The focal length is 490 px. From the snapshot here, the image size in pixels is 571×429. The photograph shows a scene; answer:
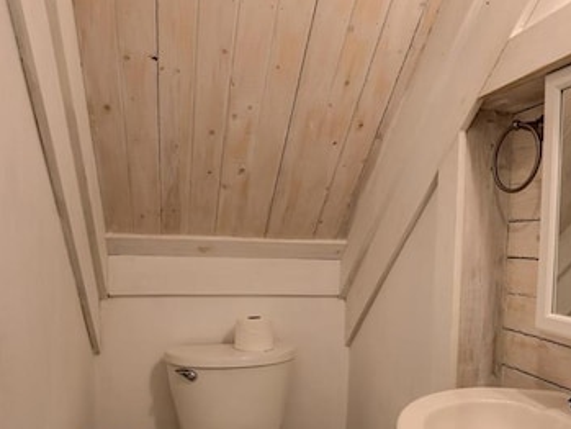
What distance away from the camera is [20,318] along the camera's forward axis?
104 cm

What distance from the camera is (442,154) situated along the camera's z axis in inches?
55.1

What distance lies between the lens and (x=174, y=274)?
203cm

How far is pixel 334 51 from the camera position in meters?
1.51

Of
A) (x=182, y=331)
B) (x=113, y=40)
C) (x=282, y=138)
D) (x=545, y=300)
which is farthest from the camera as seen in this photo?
(x=182, y=331)

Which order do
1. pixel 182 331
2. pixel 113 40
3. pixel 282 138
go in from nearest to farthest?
pixel 113 40
pixel 282 138
pixel 182 331

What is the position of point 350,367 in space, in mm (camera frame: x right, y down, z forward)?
(295, 688, 2145)

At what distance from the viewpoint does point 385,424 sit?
1.74 metres

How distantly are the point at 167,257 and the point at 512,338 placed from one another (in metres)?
1.33

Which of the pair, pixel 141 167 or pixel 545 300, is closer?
pixel 545 300

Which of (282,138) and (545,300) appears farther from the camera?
(282,138)

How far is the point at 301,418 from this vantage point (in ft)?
6.99

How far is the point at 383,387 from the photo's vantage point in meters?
1.77

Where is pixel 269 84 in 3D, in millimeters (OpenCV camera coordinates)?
(-47, -392, 1571)

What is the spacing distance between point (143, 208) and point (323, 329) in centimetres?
92

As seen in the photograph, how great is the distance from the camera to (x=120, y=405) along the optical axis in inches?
77.6

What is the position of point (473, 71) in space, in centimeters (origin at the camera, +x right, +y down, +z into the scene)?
(48, -36, 128)

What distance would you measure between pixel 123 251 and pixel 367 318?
101 centimetres

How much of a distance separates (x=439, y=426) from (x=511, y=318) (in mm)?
450

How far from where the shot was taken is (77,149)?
146 cm

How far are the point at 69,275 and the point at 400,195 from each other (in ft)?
3.52

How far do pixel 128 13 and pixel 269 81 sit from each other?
1.38 feet

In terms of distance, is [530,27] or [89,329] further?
[89,329]
